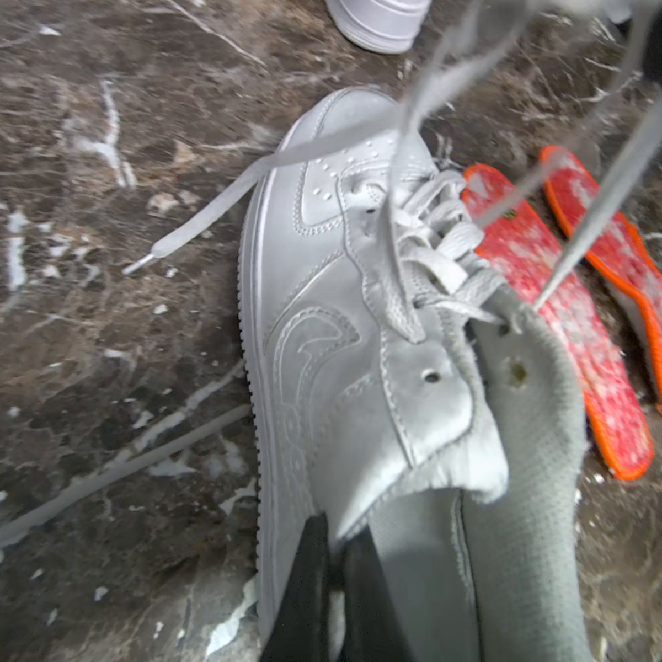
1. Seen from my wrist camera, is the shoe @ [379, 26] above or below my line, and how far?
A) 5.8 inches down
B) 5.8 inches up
B
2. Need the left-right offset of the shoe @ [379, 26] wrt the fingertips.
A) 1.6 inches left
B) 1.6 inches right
B
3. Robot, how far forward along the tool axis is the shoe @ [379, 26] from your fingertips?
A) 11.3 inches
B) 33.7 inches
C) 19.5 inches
A
